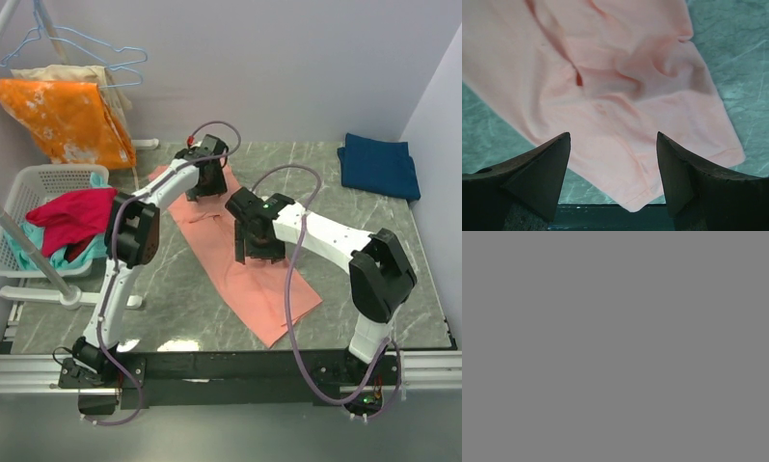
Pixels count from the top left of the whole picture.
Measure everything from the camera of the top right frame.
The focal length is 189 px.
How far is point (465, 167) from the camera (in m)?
0.271
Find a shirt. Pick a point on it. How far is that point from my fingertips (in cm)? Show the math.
Where the fingertips would meet: pixel (612, 138), depth ≈ 14.9 cm
Shirt: pixel (620, 96), depth ≈ 20.7 cm
Ahead = object depth − fingertip depth = 20.7 − 14.9 = 5.8 cm
Right of the fingertips ≈ 0.7 cm
Down from the fingertips ≈ -3.8 cm
Straight-line distance = √(ahead² + right² + down²) = √(5.8² + 0.7² + (-3.8)²) = 7.0 cm
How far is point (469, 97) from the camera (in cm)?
20.8
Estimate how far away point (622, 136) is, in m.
0.238
